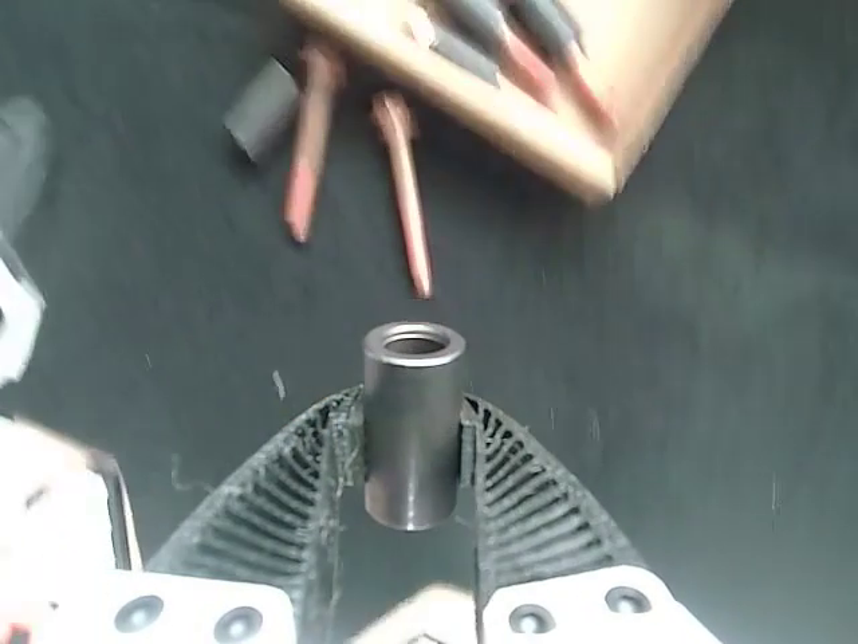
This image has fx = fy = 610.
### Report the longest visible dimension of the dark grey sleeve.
About 1.6 in

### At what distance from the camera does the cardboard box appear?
About 9.4 in

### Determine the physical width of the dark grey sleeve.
About 0.7 in

